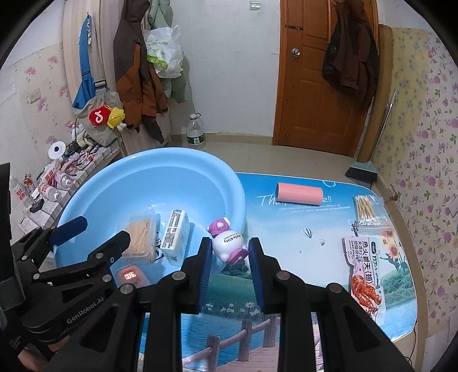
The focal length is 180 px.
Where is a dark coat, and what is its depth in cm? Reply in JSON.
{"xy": [139, 87], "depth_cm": 73.1}
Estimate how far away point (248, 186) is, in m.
0.341
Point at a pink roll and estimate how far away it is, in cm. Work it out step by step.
Position in the image: (288, 193)
Endpoints: (298, 203), (300, 185)
Size in the image = sqrt((300 - 298)**2 + (203 - 185)**2) = 18 px
True size ~ 3.2 cm
Distance = focal length * true size / size in the image = 180 * 3.2 / 18 = 32.0 cm
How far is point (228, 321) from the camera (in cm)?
16.6
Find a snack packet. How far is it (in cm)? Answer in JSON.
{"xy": [361, 249], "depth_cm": 21.3}
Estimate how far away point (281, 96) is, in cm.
123.1
